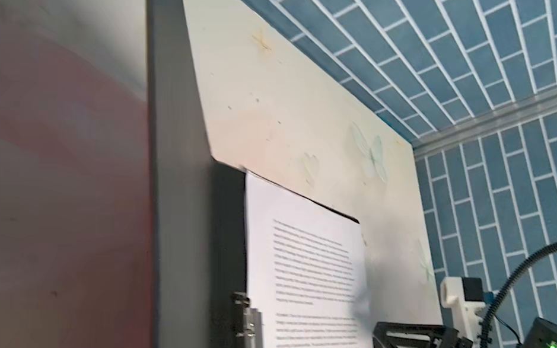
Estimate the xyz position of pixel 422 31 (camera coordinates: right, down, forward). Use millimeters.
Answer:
(212, -191, 567)

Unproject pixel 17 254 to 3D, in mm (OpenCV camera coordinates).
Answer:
(-130, 41, 237)

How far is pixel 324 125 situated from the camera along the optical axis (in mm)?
543

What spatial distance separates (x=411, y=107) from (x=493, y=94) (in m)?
0.162

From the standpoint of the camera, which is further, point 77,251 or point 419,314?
point 419,314

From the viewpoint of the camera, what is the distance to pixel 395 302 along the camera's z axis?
22.21 inches

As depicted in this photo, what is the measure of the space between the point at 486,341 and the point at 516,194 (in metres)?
0.457

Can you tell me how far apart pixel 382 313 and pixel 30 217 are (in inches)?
16.70

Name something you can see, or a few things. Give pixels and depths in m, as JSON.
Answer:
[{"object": "green light", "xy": [554, 345], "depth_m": 0.319}]

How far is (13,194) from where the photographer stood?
0.801 ft

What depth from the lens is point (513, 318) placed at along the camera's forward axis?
0.666m

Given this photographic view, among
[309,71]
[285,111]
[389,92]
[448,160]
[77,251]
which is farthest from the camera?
[448,160]

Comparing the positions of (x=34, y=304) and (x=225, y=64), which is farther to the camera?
(x=225, y=64)

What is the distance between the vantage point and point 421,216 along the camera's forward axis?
0.757 metres

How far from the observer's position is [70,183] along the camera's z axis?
26.8 cm

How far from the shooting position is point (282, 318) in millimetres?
364

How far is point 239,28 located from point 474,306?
37.4cm

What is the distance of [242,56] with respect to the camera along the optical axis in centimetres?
44.6
